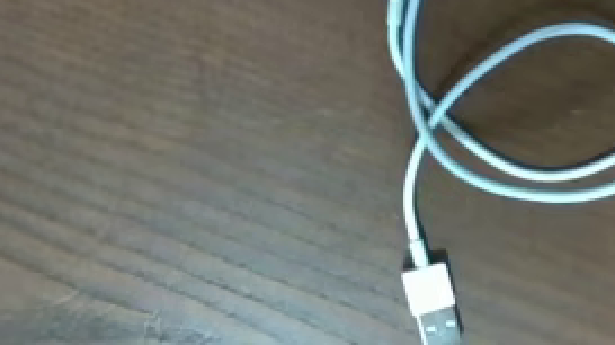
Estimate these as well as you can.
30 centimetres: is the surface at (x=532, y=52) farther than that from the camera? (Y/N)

N

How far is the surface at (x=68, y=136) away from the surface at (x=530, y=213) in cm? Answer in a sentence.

The distance of the surface at (x=68, y=136) from the surface at (x=530, y=213) is about 13.9 centimetres.

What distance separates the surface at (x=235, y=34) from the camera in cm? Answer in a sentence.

Judging by eye, the surface at (x=235, y=34) is 22.4 centimetres from the camera.

